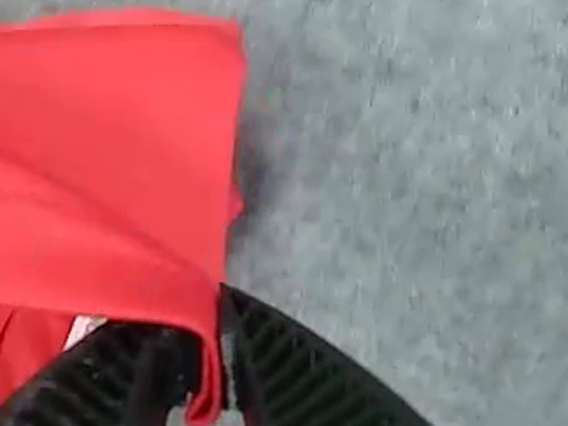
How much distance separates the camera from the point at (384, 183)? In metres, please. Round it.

0.25

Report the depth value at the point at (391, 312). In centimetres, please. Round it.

25

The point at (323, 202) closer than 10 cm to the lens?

no

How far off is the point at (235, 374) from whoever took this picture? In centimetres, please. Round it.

12

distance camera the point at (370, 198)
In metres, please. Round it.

0.25

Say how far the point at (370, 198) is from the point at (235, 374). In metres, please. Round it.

0.13

